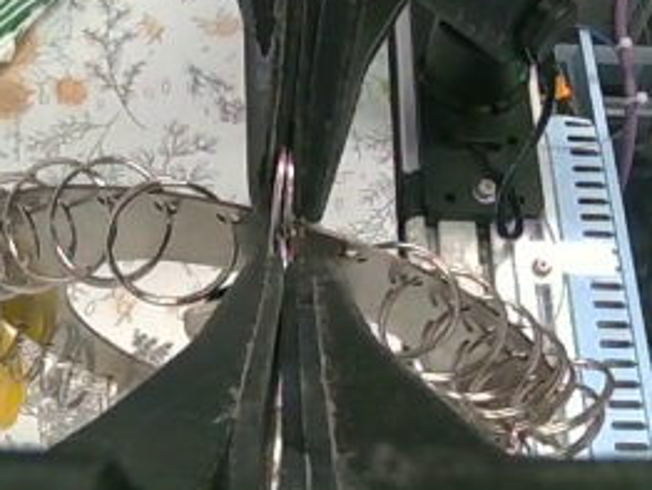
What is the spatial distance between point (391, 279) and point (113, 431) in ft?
0.305

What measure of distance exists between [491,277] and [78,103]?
267 mm

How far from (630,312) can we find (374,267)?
1.352 ft

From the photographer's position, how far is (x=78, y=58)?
1.958 feet

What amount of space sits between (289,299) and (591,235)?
472 mm

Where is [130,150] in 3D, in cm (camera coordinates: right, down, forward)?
(-11.6, -5.7, 57.2)

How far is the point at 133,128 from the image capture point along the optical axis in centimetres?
57.7

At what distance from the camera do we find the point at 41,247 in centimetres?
16.7

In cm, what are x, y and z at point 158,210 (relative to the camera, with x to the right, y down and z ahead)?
(-2.8, -0.6, 16.3)

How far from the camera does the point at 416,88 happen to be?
595 millimetres

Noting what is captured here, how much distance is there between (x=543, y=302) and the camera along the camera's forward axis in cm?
54.6

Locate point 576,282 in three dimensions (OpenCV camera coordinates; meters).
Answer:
(0.140, 0.020, 0.552)

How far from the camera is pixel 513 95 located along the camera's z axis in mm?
579

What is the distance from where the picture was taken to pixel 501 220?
0.561 meters

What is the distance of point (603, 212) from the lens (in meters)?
0.573

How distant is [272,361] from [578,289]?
1.553 ft

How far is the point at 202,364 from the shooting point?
0.098m
